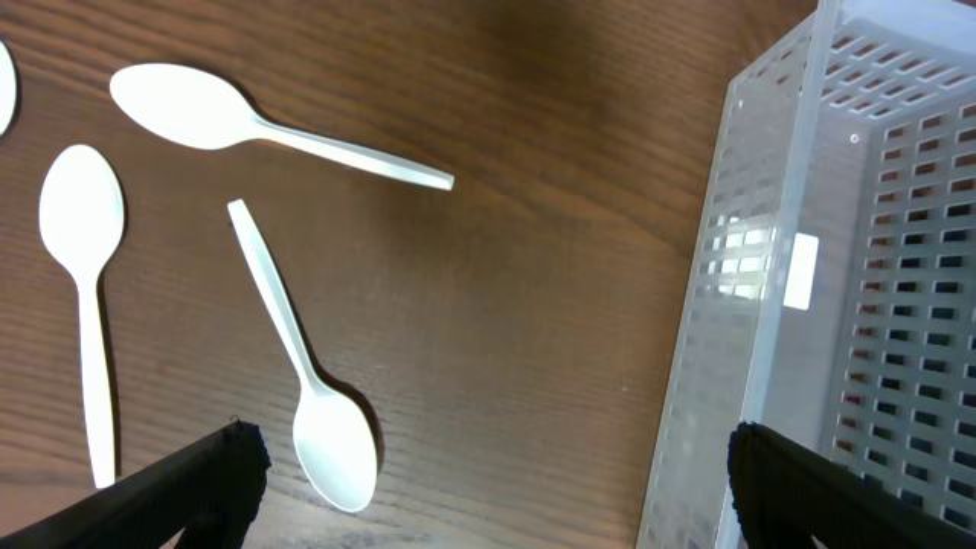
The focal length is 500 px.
After exchanging the two side halves of this picture, would the right half contain the white spoon at (x=83, y=211)?
(1) yes
(2) no
1
Taking min over x of the image's centre point and the white basket at (x=828, y=353), which would be picked, the object or the centre?
(1) the object
(2) the centre
2
Where would you grab the white basket at (x=828, y=353), its right or left side, to pull it out toward the nearest side edge of the image?
(1) right
(2) left
1
Which direction, right or left, do you sweep the white spoon at (x=83, y=211) to get it closer to the gripper, as the camera sees it?
(1) right
(2) left
1
